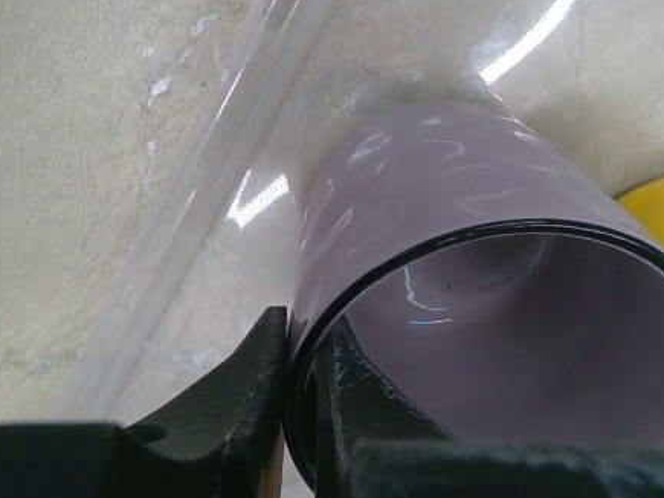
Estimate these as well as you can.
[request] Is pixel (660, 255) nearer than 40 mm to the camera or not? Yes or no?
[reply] no
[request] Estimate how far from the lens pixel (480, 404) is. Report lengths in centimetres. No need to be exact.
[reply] Its depth is about 16 cm.
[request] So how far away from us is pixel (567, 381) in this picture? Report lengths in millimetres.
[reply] Around 156 mm.
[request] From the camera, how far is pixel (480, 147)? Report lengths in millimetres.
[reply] Roughly 136 mm.
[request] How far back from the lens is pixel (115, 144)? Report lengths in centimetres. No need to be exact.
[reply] About 18 cm from the camera.
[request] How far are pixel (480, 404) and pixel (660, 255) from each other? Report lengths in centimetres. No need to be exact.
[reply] Somewhere around 7 cm.
